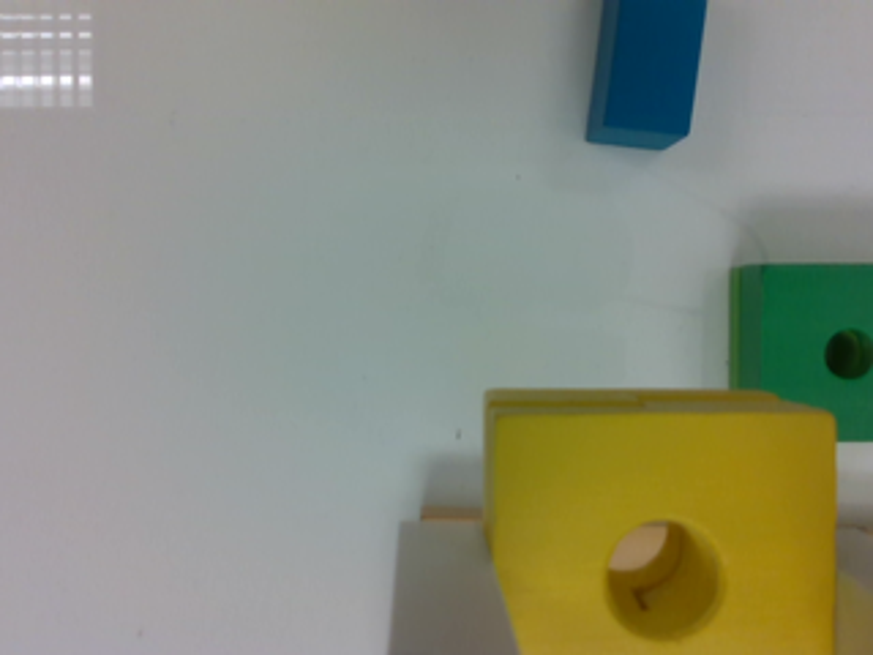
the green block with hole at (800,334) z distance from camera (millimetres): 284
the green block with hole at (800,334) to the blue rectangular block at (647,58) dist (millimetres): 106
